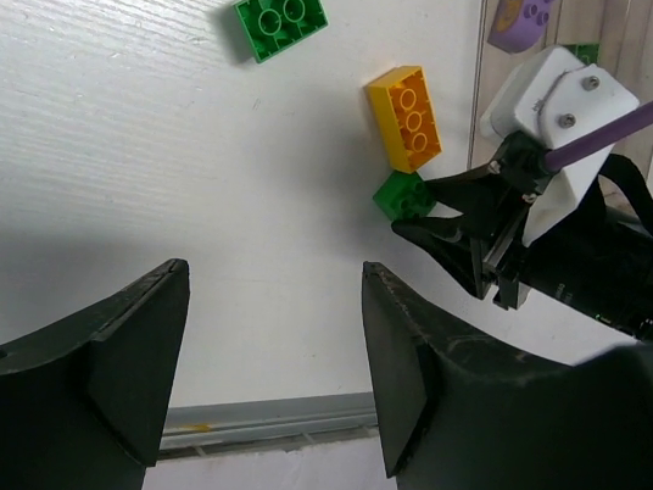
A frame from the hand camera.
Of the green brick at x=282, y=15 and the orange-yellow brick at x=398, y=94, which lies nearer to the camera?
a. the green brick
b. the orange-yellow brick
a
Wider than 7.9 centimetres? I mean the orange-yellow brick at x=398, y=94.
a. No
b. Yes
a
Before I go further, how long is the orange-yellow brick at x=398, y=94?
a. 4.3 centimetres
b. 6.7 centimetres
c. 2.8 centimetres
b
